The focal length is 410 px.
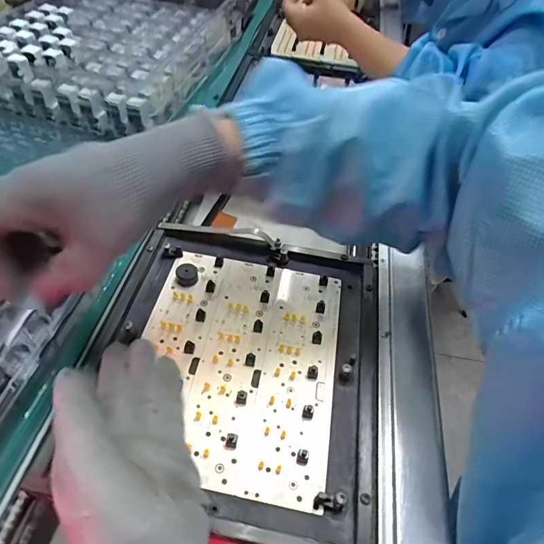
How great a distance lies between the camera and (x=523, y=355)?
8.38 inches

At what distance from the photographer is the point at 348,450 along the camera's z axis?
1.008 feet

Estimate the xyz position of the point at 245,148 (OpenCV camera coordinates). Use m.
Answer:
(-0.016, -0.072, 0.246)

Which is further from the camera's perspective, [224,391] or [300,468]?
[224,391]

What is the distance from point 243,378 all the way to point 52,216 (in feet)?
0.64

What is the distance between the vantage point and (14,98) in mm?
513

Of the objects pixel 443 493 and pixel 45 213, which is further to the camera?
pixel 443 493

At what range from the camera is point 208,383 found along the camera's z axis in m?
0.33

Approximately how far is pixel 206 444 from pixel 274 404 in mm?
61

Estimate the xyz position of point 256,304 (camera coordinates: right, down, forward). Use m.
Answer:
(-0.015, 0.031, 0.389)

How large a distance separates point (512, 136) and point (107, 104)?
0.43 m

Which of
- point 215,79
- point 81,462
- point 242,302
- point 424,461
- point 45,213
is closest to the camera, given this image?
point 81,462

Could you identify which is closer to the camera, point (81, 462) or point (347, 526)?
point (81, 462)

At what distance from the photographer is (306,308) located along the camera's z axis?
0.39 m

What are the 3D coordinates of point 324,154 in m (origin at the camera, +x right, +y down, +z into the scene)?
(0.031, -0.071, 0.257)

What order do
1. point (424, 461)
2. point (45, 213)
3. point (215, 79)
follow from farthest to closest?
point (215, 79) → point (424, 461) → point (45, 213)

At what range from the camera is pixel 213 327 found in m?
0.37

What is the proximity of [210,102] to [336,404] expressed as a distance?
18.29 inches

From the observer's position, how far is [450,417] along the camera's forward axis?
1.09 m

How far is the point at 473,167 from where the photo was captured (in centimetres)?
28.0

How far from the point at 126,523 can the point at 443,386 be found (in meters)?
1.10

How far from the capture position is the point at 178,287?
39.5 cm

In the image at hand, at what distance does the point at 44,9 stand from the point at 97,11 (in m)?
0.09
